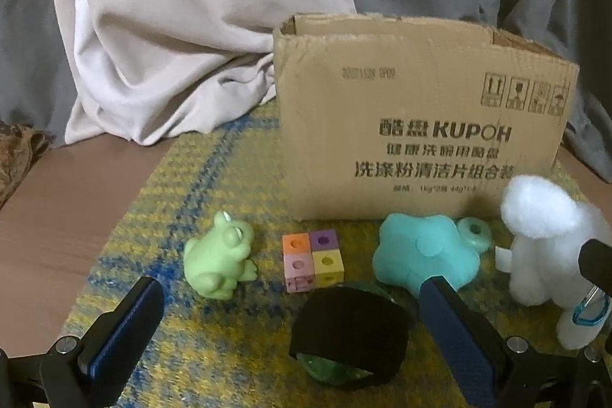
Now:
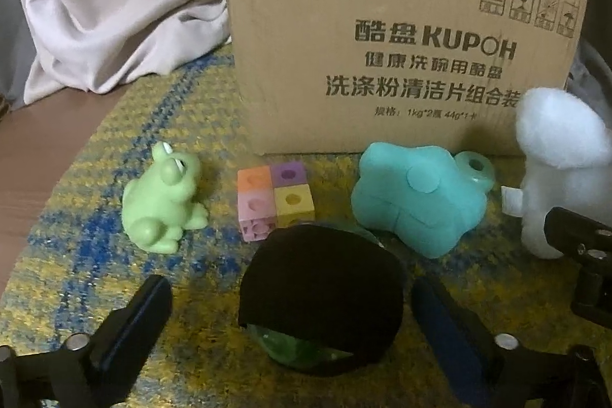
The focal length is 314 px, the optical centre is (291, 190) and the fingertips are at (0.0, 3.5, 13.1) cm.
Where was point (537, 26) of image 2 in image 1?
[530, 111]
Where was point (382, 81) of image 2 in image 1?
[400, 166]
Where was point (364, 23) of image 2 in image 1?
[387, 121]
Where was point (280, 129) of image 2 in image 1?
[317, 202]
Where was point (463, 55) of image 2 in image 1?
[466, 142]
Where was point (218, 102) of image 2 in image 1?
[259, 168]
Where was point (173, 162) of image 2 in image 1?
[234, 230]
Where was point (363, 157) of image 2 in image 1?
[382, 226]
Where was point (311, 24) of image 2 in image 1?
[345, 122]
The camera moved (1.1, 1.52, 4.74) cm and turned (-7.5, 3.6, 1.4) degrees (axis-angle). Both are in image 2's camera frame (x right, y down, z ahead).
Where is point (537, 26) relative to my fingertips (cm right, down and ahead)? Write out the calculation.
Same point in image 1: (530, 111)
Lens distortion: too large to triangulate
Depth by eye ≈ 12.4 cm
Right of the camera ≈ 14.6 cm
Down from the camera ≈ -9.7 cm
From the fingertips = (right, down, depth) - fingertips = (14.6, -9.7, 12.4) - (0.0, 3.5, 13.1) = (14.6, -13.2, -0.7) cm
Would closing now pinch that exact spot? no
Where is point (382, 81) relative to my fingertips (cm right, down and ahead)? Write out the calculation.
Same point in image 1: (400, 166)
Lens distortion: too large to triangulate
Depth by eye ≈ 16.8 cm
Right of the camera ≈ 5.2 cm
Down from the camera ≈ -6.2 cm
From the fingertips = (right, down, depth) - fingertips = (5.2, -6.2, 16.8) - (0.0, 3.5, 13.1) = (5.2, -9.7, 3.7) cm
Would closing now pinch that exact spot? no
